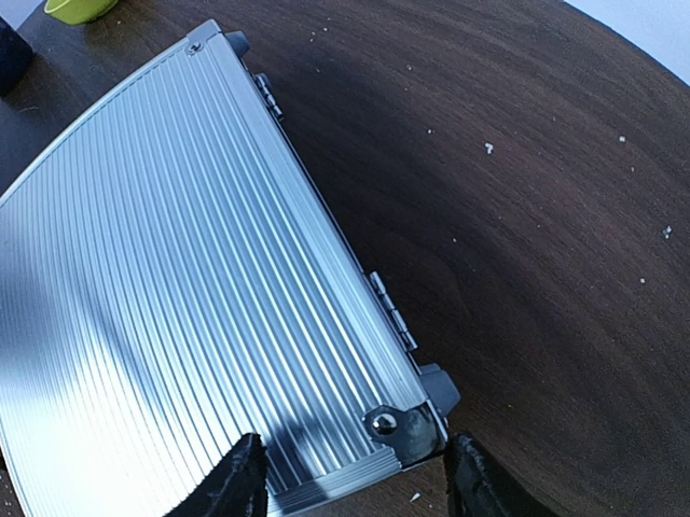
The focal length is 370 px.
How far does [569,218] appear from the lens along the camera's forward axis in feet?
0.521

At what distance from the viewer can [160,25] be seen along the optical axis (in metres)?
0.251

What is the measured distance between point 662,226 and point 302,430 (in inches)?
7.94

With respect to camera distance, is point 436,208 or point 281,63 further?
point 281,63

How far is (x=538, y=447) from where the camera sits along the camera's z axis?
0.136 meters

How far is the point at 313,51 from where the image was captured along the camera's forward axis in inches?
8.21

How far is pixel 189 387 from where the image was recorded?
99 mm

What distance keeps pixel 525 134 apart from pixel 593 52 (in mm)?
98

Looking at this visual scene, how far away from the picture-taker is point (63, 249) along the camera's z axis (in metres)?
0.121

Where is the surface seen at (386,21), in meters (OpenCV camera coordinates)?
(0.024, -0.155, 0.207)

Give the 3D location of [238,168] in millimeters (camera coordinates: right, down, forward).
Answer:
(-37, -29, 114)

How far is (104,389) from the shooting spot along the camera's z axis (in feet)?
0.339

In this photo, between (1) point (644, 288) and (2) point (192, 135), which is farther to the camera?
(1) point (644, 288)

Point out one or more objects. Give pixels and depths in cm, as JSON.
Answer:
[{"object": "lid", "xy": [174, 280], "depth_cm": 10.8}]

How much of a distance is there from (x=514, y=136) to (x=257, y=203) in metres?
0.140

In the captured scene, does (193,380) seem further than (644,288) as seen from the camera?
No

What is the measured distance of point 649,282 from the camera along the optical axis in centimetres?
14.3

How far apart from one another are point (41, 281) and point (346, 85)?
189 millimetres
